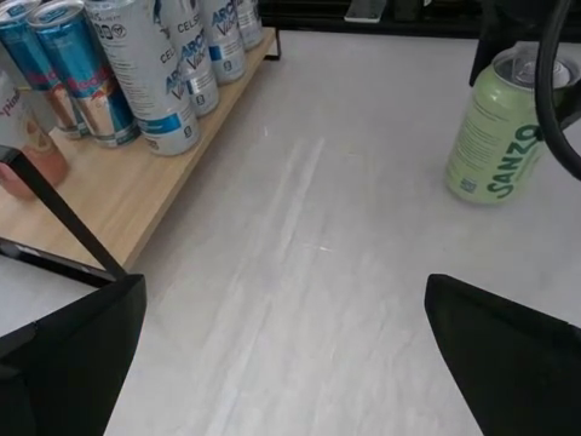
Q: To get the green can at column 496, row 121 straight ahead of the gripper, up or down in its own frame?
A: Up.
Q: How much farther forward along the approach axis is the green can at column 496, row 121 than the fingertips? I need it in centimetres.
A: 19.8cm.
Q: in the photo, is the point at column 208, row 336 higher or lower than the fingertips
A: Lower.
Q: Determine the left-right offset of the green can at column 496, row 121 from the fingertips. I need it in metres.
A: Right: 0.174m.
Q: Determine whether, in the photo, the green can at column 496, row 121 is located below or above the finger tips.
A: Above.
